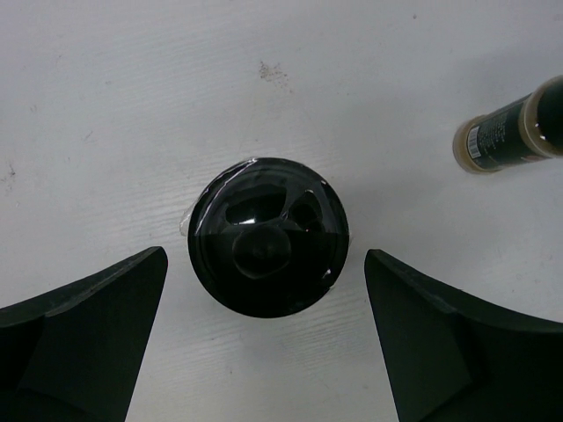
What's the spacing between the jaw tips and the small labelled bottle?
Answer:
14.1 cm
